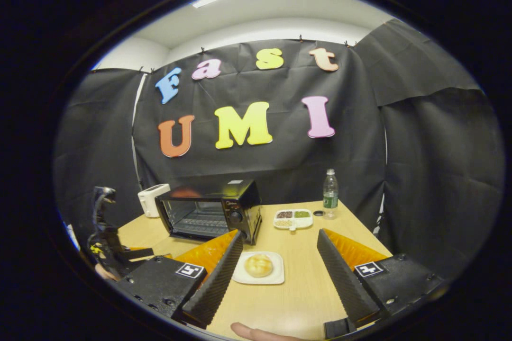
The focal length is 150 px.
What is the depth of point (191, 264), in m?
0.070
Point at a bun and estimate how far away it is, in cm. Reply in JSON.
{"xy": [258, 265], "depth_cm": 28.6}
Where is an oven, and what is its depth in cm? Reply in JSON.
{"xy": [210, 208], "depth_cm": 63.1}
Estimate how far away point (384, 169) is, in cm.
80.9
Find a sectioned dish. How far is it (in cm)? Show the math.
Location: (293, 219)
Endpoints: (273, 219), (313, 219)
Apparent size = 313 - 273 = 40 px
Actual size: about 16.2 cm
Depth = focal length * actual size / apparent size = 150 * 16.2 / 40 = 60.8 cm
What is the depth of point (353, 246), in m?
0.100
